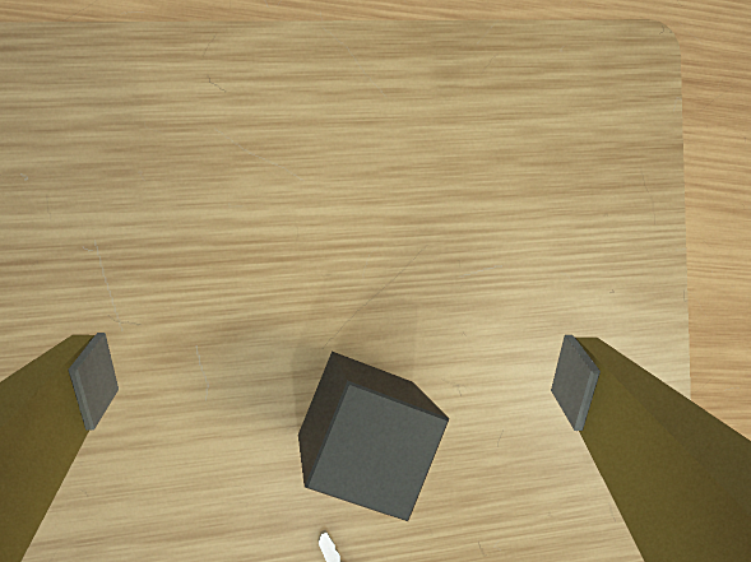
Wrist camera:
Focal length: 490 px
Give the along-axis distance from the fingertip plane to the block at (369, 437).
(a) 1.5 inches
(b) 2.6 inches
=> (a) 1.5 inches
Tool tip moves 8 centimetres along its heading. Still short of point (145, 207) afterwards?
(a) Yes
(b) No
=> (a) Yes
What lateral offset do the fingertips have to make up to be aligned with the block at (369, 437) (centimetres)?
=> Right: 1.2 centimetres
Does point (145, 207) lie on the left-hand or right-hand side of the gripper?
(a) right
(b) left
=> (b) left
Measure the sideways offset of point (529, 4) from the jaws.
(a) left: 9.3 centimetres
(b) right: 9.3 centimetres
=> (b) right: 9.3 centimetres
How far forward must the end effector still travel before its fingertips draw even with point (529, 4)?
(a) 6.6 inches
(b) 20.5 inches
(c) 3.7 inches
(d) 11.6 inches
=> (a) 6.6 inches
